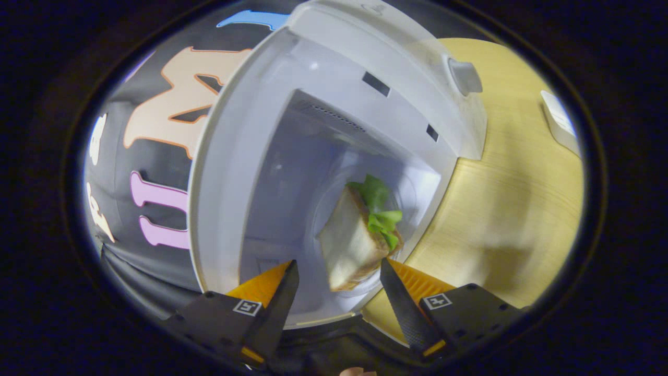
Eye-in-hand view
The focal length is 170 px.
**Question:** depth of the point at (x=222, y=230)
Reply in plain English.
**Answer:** The point at (x=222, y=230) sits 3 inches from the camera.

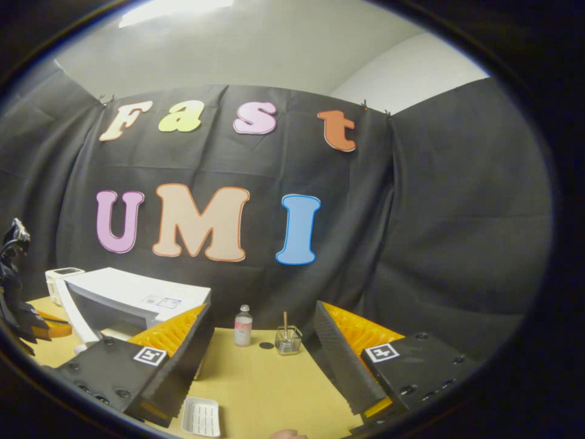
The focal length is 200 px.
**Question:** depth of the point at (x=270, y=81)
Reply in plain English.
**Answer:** The point at (x=270, y=81) sits 60 inches from the camera.

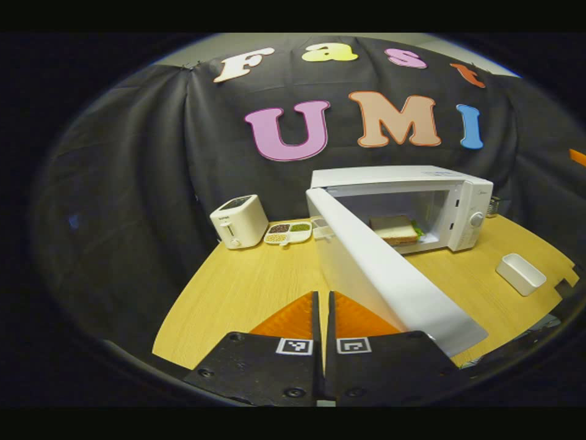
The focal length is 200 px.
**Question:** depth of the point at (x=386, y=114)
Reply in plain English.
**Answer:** The point at (x=386, y=114) sits 22 inches from the camera.

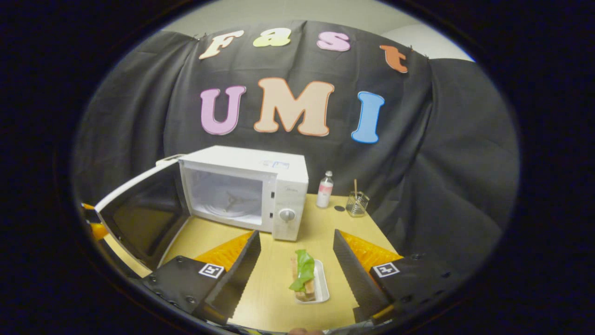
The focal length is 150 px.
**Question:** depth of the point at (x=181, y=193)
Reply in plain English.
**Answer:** The point at (x=181, y=193) sits 15 inches from the camera.

